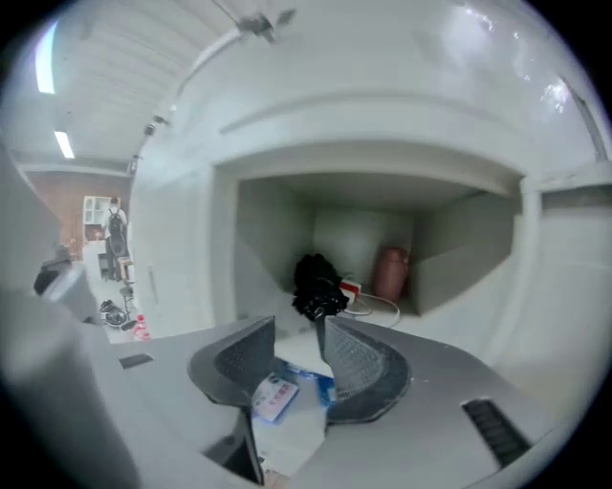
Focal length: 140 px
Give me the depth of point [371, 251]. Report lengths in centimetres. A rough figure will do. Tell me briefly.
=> Measured from the camera, point [371, 251] is 41 cm away.
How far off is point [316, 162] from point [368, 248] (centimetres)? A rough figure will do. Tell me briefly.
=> The distance separating point [368, 248] and point [316, 162] is roughly 37 cm.
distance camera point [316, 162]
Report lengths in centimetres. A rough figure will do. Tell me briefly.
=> Relative to the camera, point [316, 162] sits at a depth of 10 cm.
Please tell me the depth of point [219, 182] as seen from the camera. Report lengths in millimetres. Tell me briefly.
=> In this image, the depth of point [219, 182] is roughly 122 mm.
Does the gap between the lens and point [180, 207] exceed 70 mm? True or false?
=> True.
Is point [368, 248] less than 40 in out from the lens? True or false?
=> True.
